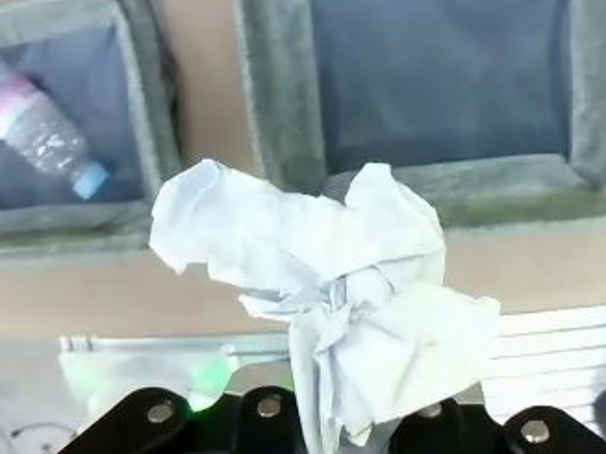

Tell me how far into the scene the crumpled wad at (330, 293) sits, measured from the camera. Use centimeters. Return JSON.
{"answer_cm": 11.2}

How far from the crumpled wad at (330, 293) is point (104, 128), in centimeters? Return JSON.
{"answer_cm": 50.9}

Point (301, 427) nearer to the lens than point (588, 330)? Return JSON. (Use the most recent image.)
{"answer": true}

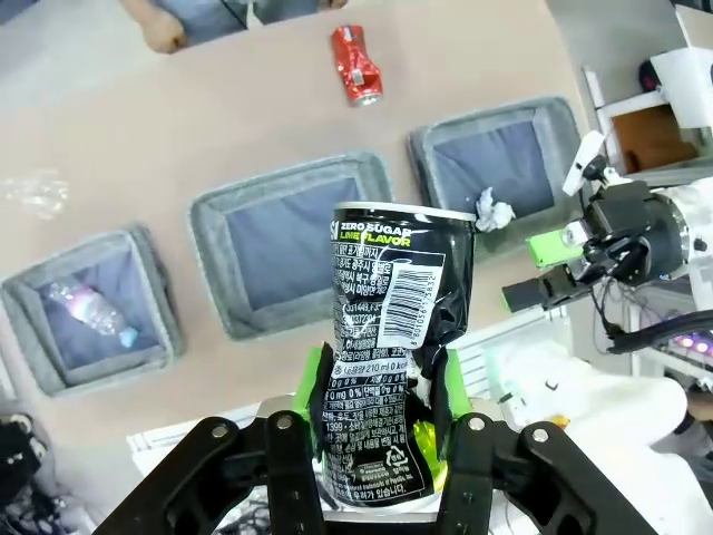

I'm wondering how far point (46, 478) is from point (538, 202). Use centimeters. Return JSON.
{"answer_cm": 241.1}

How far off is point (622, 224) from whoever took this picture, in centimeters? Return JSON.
{"answer_cm": 25.3}

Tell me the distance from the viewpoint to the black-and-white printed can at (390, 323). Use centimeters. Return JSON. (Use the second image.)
{"answer_cm": 12.7}

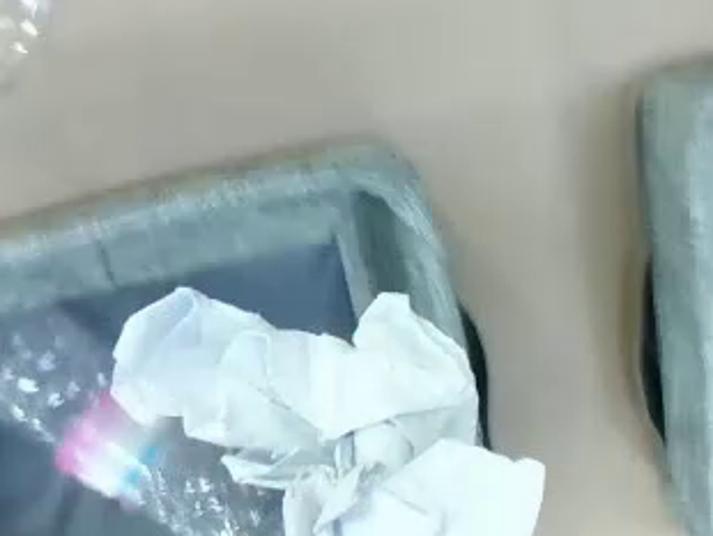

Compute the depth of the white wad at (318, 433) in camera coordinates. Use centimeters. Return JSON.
{"answer_cm": 11.5}

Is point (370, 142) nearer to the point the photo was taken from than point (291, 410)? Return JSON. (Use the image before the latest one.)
{"answer": false}

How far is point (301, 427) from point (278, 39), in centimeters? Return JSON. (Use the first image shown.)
{"answer_cm": 45.1}

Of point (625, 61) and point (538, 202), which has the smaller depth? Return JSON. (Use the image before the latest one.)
{"answer": "point (538, 202)"}

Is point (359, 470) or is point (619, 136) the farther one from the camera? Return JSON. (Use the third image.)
{"answer": "point (619, 136)"}

